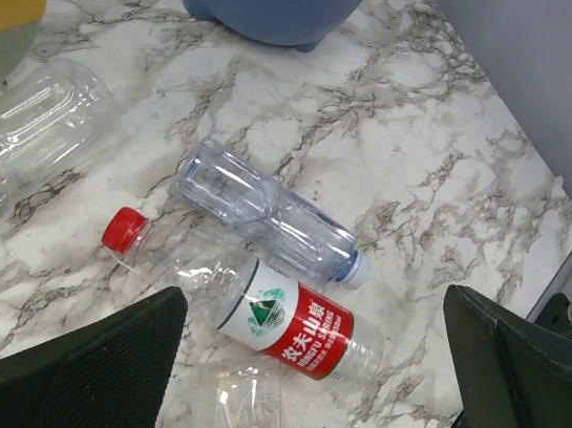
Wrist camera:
To get my fingers lined up with the blue bin @ column 283, row 13, which way and how far do I move sideways in centimetres? Tell me briefly. Maybe 3.8 cm left.
How far does the blue bin @ column 283, row 13 lie from the point of view of this shot in centimetres? Tell me briefly. Somewhere near 41.8 cm.
